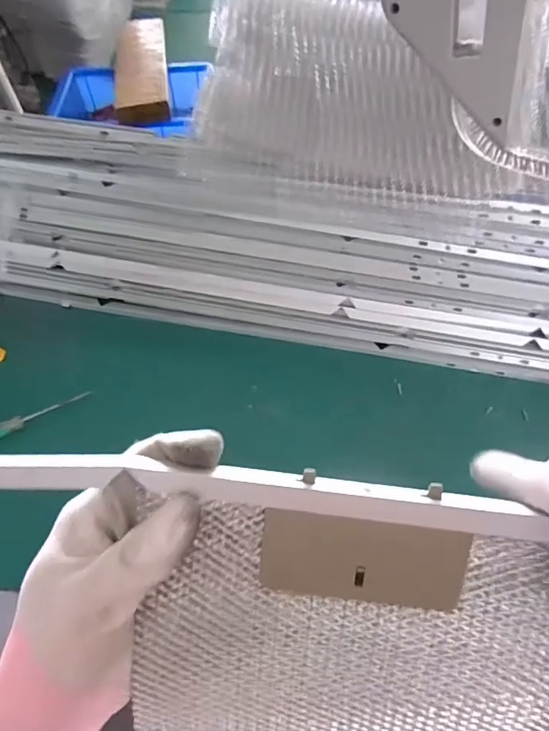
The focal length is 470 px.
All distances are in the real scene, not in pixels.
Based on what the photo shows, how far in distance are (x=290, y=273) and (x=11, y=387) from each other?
347mm

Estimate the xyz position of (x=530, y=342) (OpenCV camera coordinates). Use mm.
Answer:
(276, -25, 512)

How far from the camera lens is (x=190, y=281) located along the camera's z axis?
552 mm

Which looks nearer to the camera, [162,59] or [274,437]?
[274,437]

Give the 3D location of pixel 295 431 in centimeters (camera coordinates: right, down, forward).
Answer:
(2.2, 7.0, 49.6)

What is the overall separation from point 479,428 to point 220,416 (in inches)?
10.73

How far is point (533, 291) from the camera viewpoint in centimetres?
51.0

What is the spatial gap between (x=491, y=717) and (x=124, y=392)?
44.5 centimetres

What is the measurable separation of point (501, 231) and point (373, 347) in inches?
7.02

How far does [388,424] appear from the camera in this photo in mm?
504

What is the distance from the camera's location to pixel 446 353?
0.522m

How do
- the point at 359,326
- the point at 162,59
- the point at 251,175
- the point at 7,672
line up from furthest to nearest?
the point at 162,59, the point at 359,326, the point at 251,175, the point at 7,672

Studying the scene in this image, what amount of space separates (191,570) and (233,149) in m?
0.409

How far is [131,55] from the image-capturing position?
2.457 feet

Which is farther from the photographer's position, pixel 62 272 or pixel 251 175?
pixel 62 272

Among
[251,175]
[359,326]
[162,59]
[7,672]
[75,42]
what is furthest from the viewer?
[75,42]

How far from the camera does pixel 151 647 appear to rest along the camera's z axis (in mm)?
216

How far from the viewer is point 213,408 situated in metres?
0.519

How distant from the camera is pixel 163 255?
1.799 ft

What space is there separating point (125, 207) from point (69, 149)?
0.311 ft

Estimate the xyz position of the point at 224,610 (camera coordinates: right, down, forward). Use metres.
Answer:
(-0.023, 0.109, 0.211)

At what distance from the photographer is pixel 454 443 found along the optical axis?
1.615 feet

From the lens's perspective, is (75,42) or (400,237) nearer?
(400,237)
